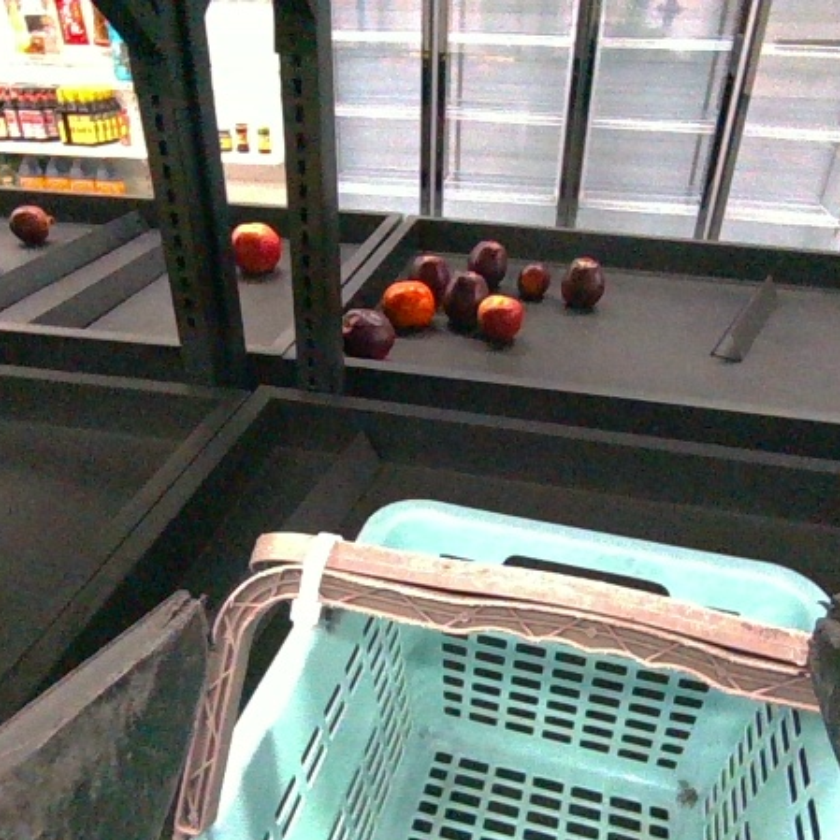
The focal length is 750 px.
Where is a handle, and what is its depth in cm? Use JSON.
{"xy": [751, 659], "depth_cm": 25.9}
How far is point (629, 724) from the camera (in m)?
0.522
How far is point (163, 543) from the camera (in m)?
0.681
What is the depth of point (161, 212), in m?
0.815
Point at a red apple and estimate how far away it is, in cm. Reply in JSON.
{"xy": [502, 313], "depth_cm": 118.7}
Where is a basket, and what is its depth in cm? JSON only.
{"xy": [406, 758], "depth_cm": 54.3}
